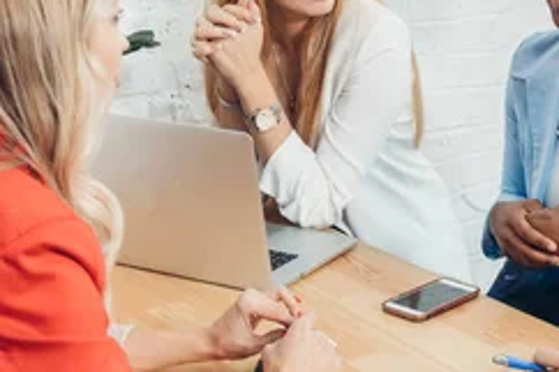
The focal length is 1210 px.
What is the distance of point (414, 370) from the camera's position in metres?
1.39

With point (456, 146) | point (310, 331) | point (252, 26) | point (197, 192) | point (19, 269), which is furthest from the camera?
point (456, 146)

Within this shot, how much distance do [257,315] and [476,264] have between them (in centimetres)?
144

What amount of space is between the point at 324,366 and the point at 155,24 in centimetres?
105

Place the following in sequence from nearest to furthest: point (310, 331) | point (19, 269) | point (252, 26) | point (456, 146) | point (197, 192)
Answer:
point (19, 269)
point (310, 331)
point (197, 192)
point (252, 26)
point (456, 146)

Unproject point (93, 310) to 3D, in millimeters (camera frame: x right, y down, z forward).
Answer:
(-154, 103, 1033)

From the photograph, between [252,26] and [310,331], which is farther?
[252,26]

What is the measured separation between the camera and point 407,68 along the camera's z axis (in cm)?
202

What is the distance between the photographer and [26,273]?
101cm

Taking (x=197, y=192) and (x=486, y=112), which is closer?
(x=197, y=192)

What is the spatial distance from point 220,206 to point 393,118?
1.68 ft

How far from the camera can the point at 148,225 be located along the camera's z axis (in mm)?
1713

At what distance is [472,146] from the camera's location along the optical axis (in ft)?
8.69

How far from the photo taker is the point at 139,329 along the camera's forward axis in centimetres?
155

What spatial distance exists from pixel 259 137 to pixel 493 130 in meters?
0.92

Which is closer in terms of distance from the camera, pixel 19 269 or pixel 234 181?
pixel 19 269

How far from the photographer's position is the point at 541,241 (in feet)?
5.68

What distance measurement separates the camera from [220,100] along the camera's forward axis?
2086mm

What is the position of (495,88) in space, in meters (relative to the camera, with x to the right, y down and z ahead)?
(0.48, -0.21, 2.63)

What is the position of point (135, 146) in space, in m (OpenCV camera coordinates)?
(-0.19, -0.05, 1.67)

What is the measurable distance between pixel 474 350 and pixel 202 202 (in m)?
0.42

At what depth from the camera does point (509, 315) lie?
1.52 meters

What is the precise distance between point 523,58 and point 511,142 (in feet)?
0.47
